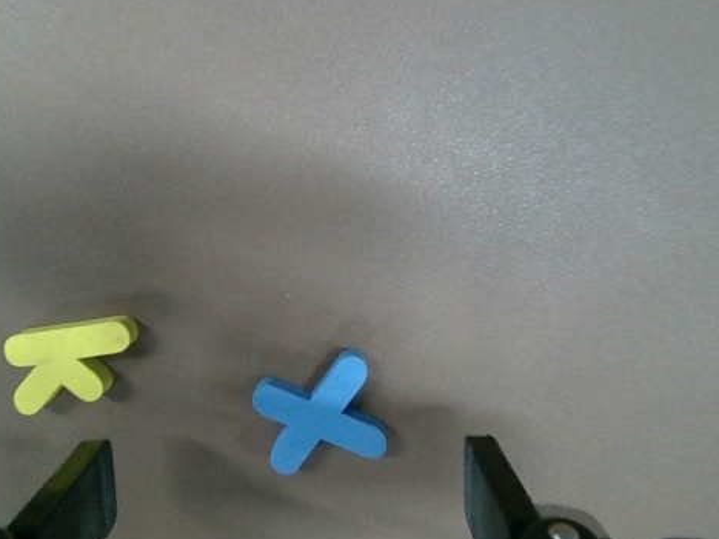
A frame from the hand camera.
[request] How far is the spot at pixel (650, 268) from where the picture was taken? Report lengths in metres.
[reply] About 0.166 metres.
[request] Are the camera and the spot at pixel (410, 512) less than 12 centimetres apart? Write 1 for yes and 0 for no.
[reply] 0
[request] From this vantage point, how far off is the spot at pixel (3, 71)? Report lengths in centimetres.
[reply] 14.9 centimetres or so.
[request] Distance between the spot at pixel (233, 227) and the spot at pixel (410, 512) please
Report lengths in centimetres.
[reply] Around 9.5 centimetres.
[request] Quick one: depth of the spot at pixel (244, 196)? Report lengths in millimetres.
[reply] Approximately 158 millimetres.
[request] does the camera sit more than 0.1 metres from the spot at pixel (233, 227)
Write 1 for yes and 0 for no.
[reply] 1
